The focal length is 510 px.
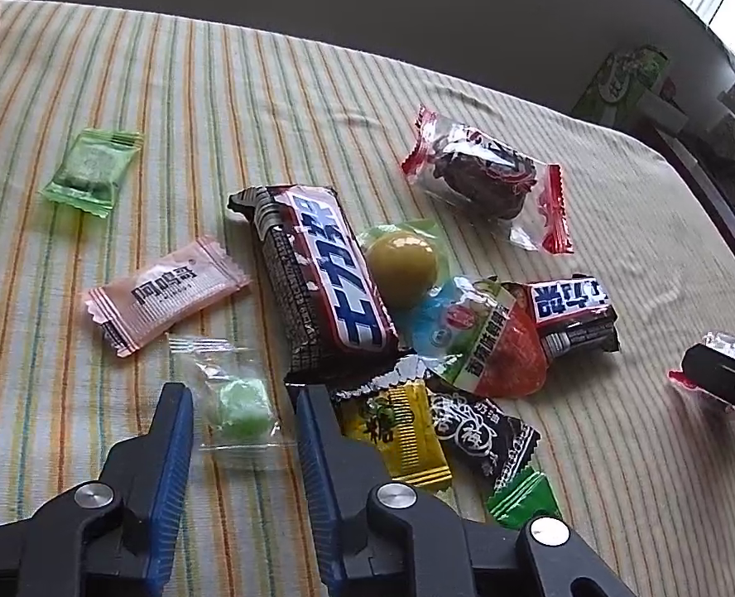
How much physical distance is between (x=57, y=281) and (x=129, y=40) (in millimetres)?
151

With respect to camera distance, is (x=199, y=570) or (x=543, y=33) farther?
(x=543, y=33)

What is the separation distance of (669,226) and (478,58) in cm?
52.8

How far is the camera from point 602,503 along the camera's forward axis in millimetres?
164

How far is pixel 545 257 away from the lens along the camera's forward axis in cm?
24.0

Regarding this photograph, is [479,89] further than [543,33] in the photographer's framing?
No

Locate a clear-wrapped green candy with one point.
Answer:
(239, 411)

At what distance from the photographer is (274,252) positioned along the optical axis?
14.8 centimetres

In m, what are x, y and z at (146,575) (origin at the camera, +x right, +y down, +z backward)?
(-0.031, 0.043, -0.063)

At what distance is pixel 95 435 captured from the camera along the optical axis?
0.105 m

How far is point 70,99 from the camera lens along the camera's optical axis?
0.166 metres

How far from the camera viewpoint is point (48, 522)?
0.205 feet

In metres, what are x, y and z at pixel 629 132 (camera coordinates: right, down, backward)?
(0.518, -0.297, -0.848)

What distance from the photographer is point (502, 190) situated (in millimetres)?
215

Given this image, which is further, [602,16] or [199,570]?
[602,16]

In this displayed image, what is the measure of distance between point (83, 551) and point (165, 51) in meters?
0.226

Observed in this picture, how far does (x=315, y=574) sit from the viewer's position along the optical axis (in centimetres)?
11.0

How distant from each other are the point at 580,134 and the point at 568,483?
0.310m
